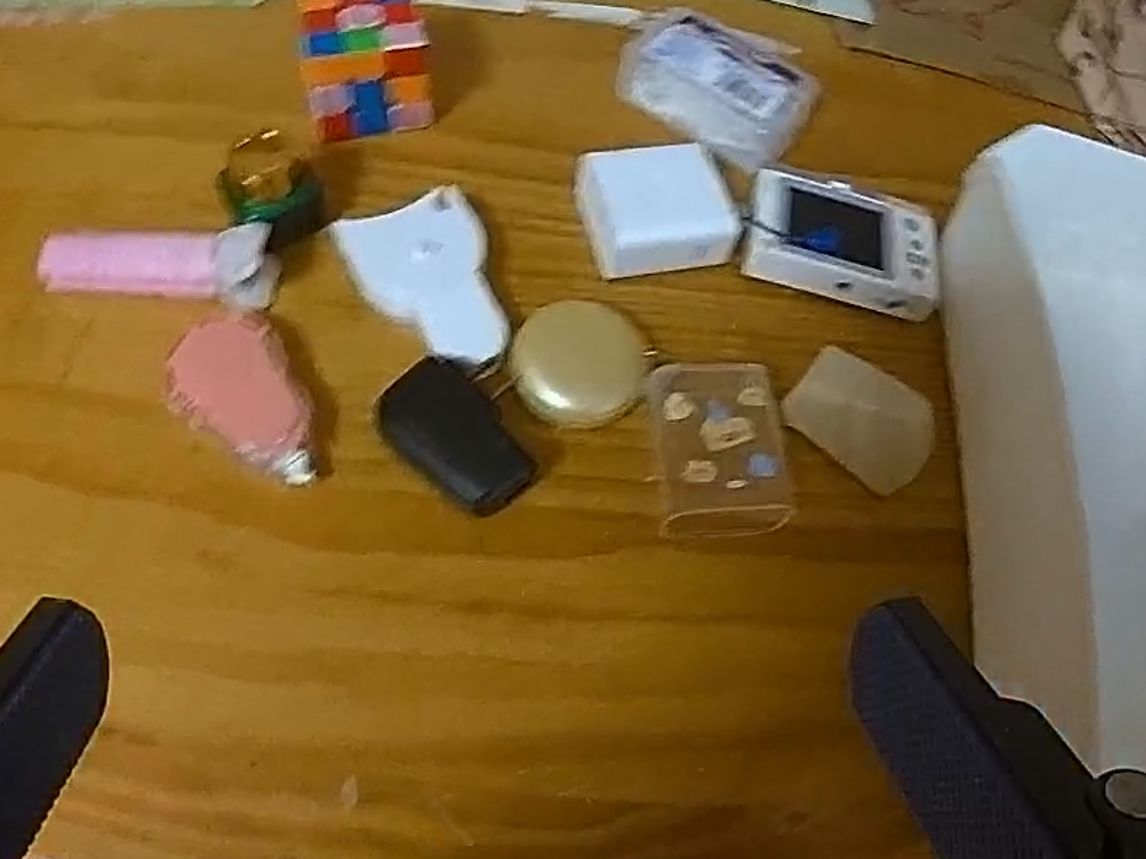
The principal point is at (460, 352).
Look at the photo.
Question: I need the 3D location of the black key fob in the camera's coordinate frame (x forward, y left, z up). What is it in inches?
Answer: (12.1, 0.2, -1.1)

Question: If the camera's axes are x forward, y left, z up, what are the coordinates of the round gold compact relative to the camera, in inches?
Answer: (13.1, -1.6, -0.2)

